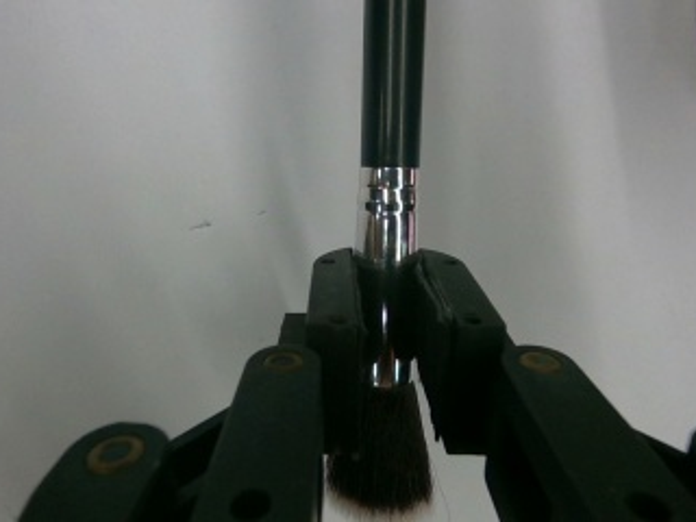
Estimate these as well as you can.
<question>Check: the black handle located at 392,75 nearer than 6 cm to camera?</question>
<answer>no</answer>
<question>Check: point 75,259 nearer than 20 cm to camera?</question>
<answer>yes</answer>
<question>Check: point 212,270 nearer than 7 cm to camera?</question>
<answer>no</answer>
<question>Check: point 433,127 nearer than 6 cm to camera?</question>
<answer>no</answer>
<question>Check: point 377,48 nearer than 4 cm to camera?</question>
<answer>no</answer>
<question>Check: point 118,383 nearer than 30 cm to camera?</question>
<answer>yes</answer>
